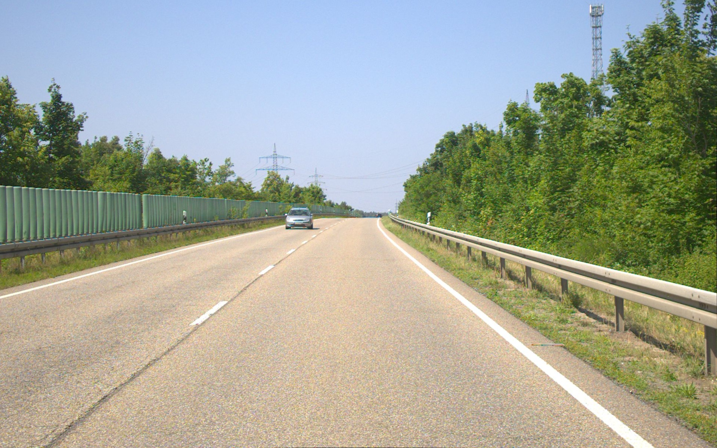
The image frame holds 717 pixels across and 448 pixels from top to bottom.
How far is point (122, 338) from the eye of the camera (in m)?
14.5

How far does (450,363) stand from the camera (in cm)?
1243

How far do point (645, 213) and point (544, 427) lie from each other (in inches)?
810

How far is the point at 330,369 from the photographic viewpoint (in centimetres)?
1188

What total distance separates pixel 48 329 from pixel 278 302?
16.1ft

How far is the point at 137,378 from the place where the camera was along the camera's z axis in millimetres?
11195

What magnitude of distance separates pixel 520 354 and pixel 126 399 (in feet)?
16.2

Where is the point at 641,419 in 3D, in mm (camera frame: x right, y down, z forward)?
(2082, 1451, 9344)

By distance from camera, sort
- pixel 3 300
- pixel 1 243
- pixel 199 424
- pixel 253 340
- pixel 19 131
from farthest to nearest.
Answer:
pixel 19 131
pixel 1 243
pixel 3 300
pixel 253 340
pixel 199 424

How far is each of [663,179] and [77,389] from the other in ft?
67.0

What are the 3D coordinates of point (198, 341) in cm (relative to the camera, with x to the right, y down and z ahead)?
(-174, 133, 1405)

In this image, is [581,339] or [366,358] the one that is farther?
[581,339]

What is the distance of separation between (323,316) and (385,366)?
17.7 ft

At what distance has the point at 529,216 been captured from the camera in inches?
2034

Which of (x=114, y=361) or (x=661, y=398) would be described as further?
(x=114, y=361)

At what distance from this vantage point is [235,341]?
1414 cm

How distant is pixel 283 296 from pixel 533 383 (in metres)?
10.6

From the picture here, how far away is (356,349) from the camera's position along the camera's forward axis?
1350 centimetres

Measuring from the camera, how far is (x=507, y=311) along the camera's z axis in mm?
18700

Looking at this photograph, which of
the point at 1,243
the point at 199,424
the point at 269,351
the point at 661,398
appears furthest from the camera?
the point at 1,243

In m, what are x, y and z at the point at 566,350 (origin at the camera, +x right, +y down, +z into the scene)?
(2.27, 1.40, 13.79)

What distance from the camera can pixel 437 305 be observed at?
19647 millimetres

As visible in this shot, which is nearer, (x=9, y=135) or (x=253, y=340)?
(x=253, y=340)
